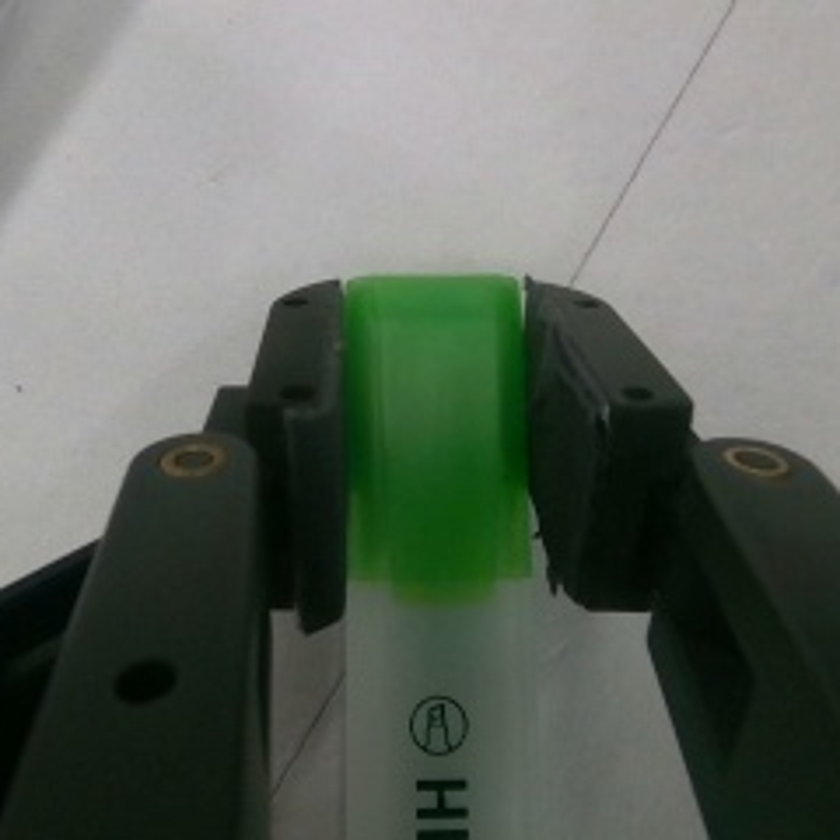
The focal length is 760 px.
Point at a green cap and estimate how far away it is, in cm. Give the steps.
Position in the image: (435, 344)
Opposite edges: (432, 279), (441, 601)
Apparent span = sqrt((441 - 432)^2 + (601 - 279)^2) = 322 px
Real span: about 3.8 cm
Depth = focal length * real span / apparent span = 760 * 3.8 / 322 = 9.0 cm
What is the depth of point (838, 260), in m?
0.11
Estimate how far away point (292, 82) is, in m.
0.12
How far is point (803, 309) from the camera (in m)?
0.11
